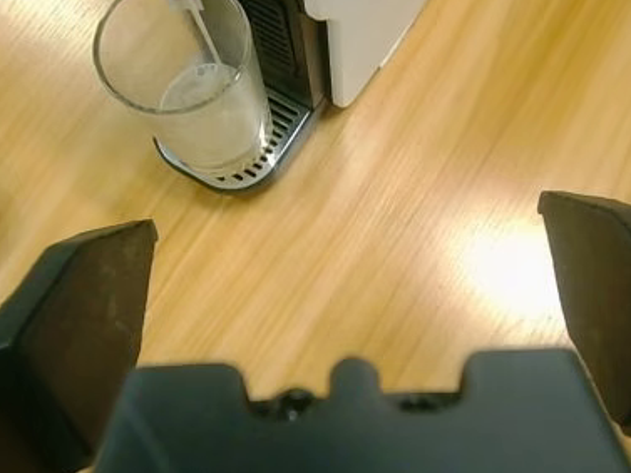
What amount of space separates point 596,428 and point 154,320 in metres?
0.291

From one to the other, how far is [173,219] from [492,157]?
0.699 feet

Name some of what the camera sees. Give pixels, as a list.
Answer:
- glass (183,76)

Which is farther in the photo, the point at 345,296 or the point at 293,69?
the point at 345,296

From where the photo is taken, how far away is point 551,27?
35.1 centimetres

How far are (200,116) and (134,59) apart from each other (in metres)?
0.062

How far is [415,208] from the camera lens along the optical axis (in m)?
0.319

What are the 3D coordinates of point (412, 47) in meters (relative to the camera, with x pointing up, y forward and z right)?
(0.133, 0.352, 0.068)

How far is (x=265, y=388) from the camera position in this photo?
29.3 centimetres

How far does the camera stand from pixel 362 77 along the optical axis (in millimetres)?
326

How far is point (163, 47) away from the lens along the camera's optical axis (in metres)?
0.280

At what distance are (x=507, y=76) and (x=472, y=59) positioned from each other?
0.088 ft

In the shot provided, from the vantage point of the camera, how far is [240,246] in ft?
1.043

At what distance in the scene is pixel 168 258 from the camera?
0.319 m

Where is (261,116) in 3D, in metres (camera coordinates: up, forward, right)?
(0.067, 0.281, -0.030)

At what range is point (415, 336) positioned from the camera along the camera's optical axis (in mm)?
296

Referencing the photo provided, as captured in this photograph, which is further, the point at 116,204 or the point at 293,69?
the point at 116,204

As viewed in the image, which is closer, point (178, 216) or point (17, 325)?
point (17, 325)
